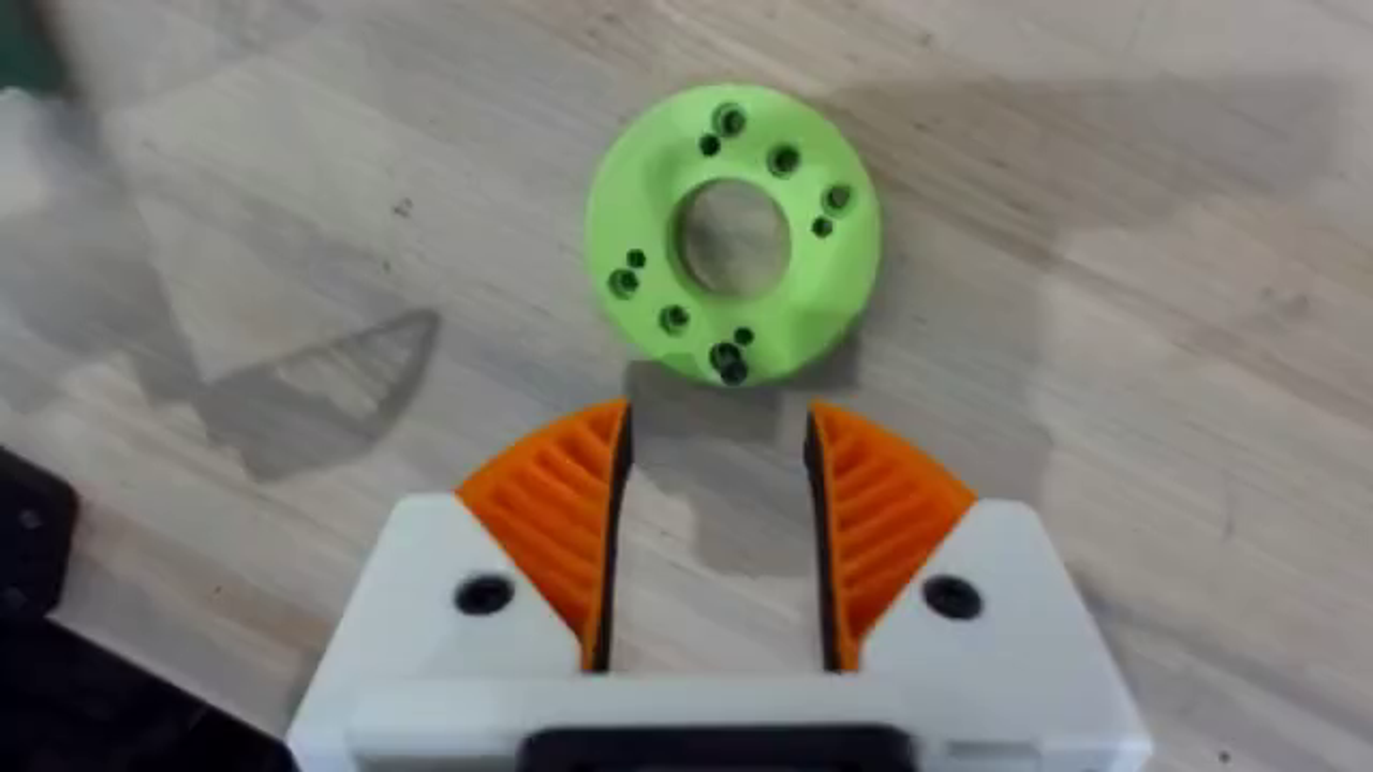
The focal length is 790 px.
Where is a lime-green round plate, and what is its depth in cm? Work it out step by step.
Position in the image: (721, 131)
Edge pixels: (628, 129), (837, 338)
Size in pixels = √((837 − 628)² + (338 − 129)²) = 296 px
True size ≈ 9.0 cm
Distance from the camera = focal length × true size / size in pixels = 790 × 9.0 / 296 = 24.0 cm
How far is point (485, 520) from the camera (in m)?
0.161
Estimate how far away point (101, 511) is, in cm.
33.6
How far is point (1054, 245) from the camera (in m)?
0.239
